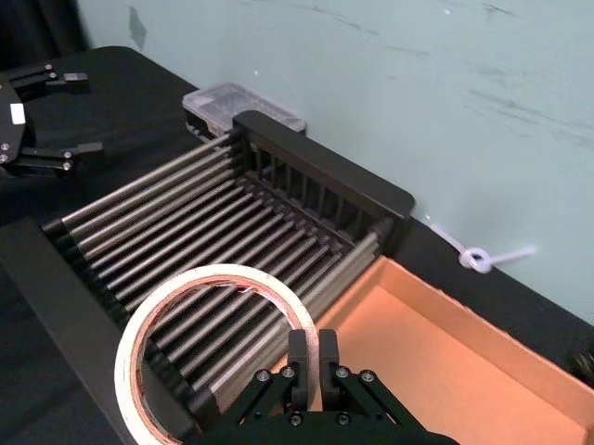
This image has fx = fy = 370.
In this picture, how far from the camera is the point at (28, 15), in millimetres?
Approx. 739 millimetres

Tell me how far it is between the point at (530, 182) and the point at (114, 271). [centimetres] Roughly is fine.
Approx. 38 centimetres

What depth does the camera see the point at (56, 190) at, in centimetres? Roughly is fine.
Approx. 44 centimetres

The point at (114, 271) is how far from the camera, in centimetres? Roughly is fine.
Approx. 34 centimetres

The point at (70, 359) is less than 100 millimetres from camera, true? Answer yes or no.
No

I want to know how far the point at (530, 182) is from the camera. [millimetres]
Approx. 305 millimetres

